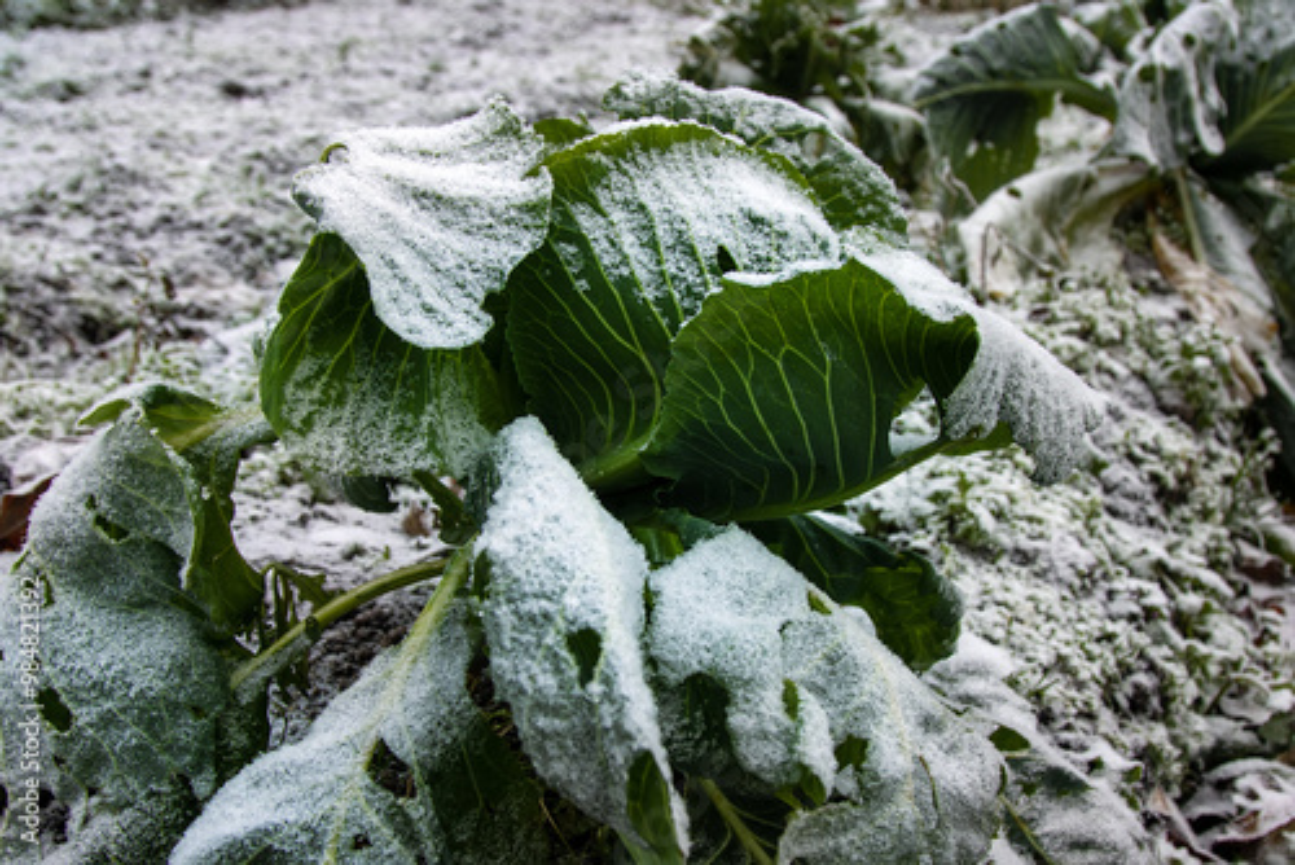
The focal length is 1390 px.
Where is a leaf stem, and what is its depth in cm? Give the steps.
Pixel: (332, 615)
Edge pixels: (231, 677), (457, 558)
Apparent span = sqrt((457 - 231)^2 + (677 - 558)^2) = 255 px
Actual span ≈ 14.2 cm
Depth = focal length * actual span / apparent span = 1390 * 14.2 / 255 = 77.4 cm
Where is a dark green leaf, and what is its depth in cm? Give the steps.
Pixel: (643, 273)
Edge pixels: (545, 423), (731, 141)
Apparent span = sqrt((731 - 545)^2 + (423 - 141)^2) = 338 px
Actual span ≈ 18.5 cm
Depth = focal length * actual span / apparent span = 1390 * 18.5 / 338 = 76.1 cm
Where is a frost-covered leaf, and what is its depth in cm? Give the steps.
Pixel: (848, 384)
Edge pixels: (661, 415), (1070, 374)
Apparent span = sqrt((1070 - 661)^2 + (415 - 374)^2) = 411 px
Actual span ≈ 21.4 cm
Depth = focal length * actual span / apparent span = 1390 * 21.4 / 411 = 72.4 cm
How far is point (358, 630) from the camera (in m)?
0.933
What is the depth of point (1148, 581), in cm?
119.9
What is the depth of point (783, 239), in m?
0.768
